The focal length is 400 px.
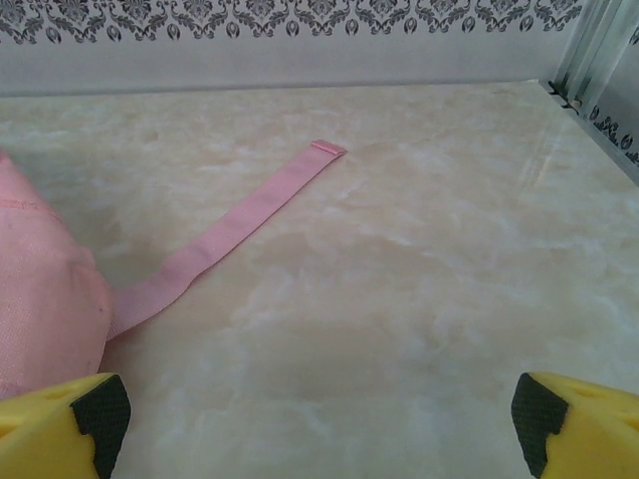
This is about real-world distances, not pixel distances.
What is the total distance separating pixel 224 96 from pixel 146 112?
0.244 ft

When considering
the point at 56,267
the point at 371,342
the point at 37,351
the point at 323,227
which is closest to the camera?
the point at 37,351

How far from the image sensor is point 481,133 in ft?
1.101

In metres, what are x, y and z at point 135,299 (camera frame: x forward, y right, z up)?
(0.217, -0.102, -0.033)

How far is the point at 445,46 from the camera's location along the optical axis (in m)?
0.416

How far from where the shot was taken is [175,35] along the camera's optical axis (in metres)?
0.398

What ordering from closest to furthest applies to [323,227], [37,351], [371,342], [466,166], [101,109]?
[37,351] → [371,342] → [323,227] → [466,166] → [101,109]

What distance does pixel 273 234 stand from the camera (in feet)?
0.829

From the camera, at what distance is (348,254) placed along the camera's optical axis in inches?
9.45

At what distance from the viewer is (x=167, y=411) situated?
17.5 centimetres

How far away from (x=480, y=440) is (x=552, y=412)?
0.101 m

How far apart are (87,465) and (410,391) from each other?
0.137m

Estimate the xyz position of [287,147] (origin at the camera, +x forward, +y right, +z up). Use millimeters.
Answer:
(323, -26, 75)

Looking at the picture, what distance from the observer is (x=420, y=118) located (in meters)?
0.353

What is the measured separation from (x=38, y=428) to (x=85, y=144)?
1.065 ft

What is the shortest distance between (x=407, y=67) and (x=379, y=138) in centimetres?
14.6

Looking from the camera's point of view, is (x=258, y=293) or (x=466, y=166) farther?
(x=466, y=166)

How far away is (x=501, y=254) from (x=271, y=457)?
0.172 m

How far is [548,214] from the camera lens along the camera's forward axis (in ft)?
0.865

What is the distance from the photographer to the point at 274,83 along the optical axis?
0.431 meters

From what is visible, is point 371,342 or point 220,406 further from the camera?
point 371,342

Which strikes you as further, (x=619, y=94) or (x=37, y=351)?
(x=619, y=94)

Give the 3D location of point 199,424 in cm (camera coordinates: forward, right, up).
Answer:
(17.0, -5.2, -8.1)
